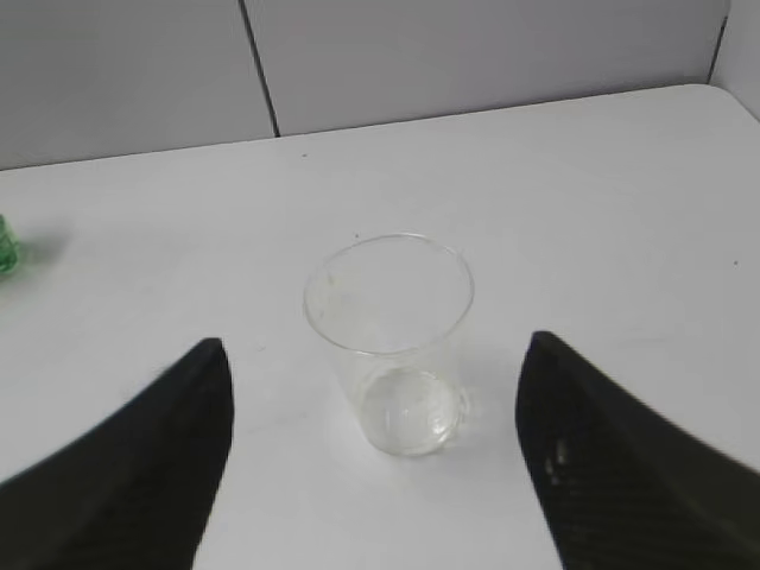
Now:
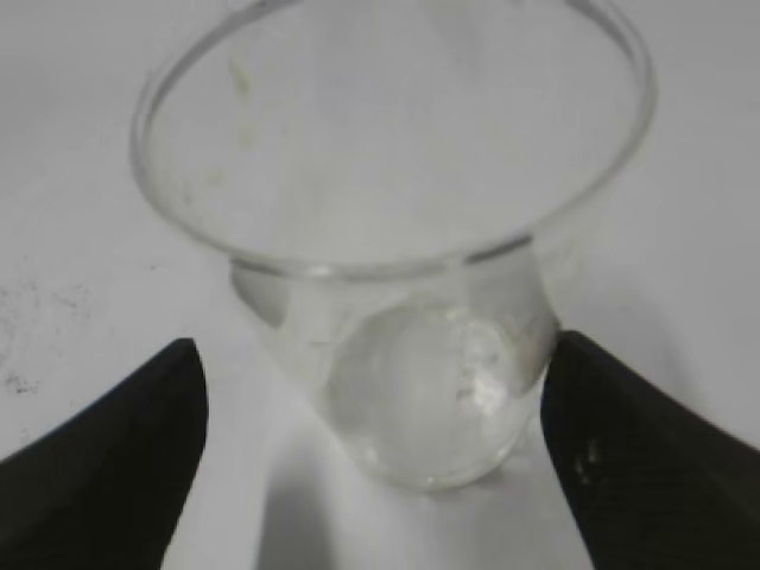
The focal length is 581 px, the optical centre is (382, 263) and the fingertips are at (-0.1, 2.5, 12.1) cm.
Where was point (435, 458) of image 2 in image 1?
[412, 440]
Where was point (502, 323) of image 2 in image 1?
[441, 377]
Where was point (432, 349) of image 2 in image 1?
[409, 392]
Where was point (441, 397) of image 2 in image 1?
[415, 411]
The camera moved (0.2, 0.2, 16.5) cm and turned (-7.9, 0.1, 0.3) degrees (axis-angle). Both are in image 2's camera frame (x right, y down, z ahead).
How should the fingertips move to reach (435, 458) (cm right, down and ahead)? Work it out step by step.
In image 1: (412, 440)
Lens distortion: small
Corrected for the turn = (412, 440) rotated by (7.9, -0.1, -0.3) degrees = (411, 355)
Shift in y = 355 - 458 = -103 px
Pixels from centre = 355 - 263 = 92 px
Depth = (focal length * move down - pixels from centre * move ahead) / shift = (581 * 0.2 - 92 * 16.5) / (-103) = (116.2 - 1518) / (-103) = -1401.8 / (-103) = 13.6 cm
Right of the camera = (x - centre x) * depth / focal length = (435 - 382) * 13.6 / 581 = 1.2 cm
Down from the camera = (y - centre y) * depth / focal length = (458 - 263) * 13.6 / 581 = 4.6 cm
From the fingertips = (right, down, depth) - fingertips = (1.2, 4.6, 13.6) - (-0.1, 2.5, 12.1) = (1.3, 2.1, 1.5) cm
Between the fingers? no
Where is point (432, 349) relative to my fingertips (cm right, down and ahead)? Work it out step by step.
In image 1: (409, 392)
Lens distortion: small
Corrected for the turn = (409, 392) rotated by (7.9, -0.1, -0.3) degrees = (408, 310)
Shift in y = 310 - 349 = -39 px
Pixels from centre = 310 - 263 = 47 px
Depth = (focal length * move down - pixels from centre * move ahead) / shift = (581 * 0.2 - 47 * 16.5) / (-39) = (116.2 - 775.5) / (-39) = -659.3 / (-39) = 16.9 cm
Right of the camera = (x - centre x) * depth / focal length = (432 - 382) * 16.9 / 581 = 1.5 cm
Down from the camera = (y - centre y) * depth / focal length = (349 - 263) * 16.9 / 581 = 2.5 cm
From the fingertips = (right, down, depth) - fingertips = (1.5, 2.5, 16.9) - (-0.1, 2.5, 12.1) = (1.6, 0.0, 4.8) cm
Between the fingers? no
